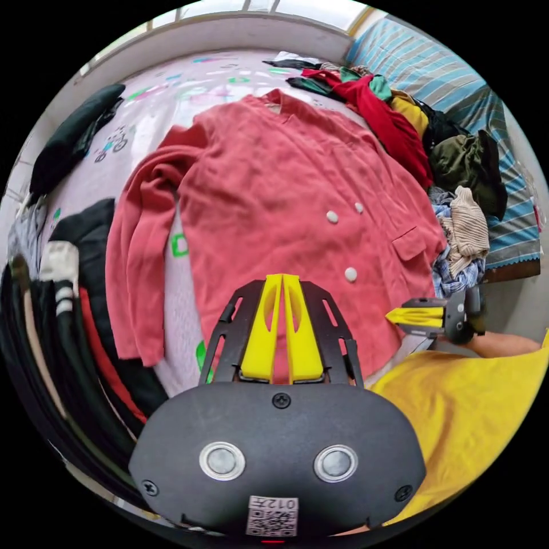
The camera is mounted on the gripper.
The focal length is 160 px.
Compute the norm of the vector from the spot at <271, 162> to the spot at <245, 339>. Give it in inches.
As the crow flies, the spot at <271, 162> to the spot at <245, 339> is 14.0 in.
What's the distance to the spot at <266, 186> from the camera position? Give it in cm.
Seen from the camera, the spot at <266, 186> lies at a depth of 28.7 cm.
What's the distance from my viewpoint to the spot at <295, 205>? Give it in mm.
Measured from the camera, the spot at <295, 205> is 297 mm away.
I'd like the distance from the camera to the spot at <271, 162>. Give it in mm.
Looking through the camera, the spot at <271, 162> is about 292 mm away.
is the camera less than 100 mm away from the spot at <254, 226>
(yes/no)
No.
